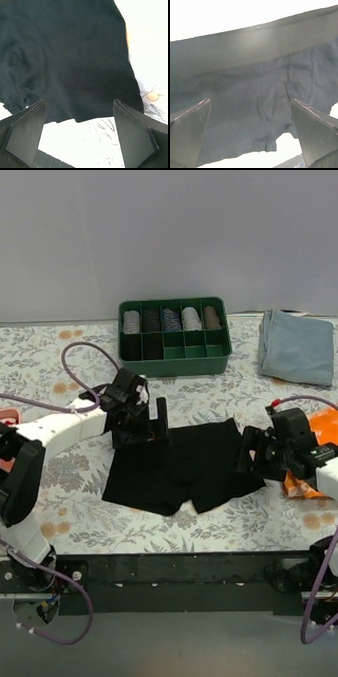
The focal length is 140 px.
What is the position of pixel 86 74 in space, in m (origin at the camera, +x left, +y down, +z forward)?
(-0.003, -0.013, 0.188)

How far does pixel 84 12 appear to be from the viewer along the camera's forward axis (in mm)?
162

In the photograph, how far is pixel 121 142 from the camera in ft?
0.404

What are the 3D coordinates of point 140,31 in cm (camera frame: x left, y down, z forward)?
(-5.7, -5.3, 14.3)

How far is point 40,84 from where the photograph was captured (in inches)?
9.22

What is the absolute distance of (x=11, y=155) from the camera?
7.6 centimetres

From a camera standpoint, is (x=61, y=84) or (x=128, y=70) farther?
(x=61, y=84)

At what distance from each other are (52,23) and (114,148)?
197 mm

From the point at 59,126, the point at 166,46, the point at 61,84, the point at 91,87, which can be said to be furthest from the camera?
the point at 59,126

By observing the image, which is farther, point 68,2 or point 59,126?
point 59,126

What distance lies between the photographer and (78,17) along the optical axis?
0.549 feet

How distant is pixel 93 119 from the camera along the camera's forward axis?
20.8 centimetres

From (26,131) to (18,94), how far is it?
200 mm

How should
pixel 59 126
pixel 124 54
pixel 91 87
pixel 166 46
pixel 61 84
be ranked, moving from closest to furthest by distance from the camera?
pixel 166 46
pixel 124 54
pixel 91 87
pixel 61 84
pixel 59 126

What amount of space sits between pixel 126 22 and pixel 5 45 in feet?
0.680

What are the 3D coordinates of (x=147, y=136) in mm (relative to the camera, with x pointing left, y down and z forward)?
(-34, 28, 74)

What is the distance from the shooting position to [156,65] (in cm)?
14.6

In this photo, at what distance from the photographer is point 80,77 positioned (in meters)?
0.194

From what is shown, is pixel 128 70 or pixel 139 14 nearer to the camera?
pixel 139 14

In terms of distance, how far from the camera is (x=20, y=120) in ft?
0.291

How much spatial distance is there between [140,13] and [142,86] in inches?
2.95

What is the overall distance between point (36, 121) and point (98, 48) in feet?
0.350

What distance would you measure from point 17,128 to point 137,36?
0.136m
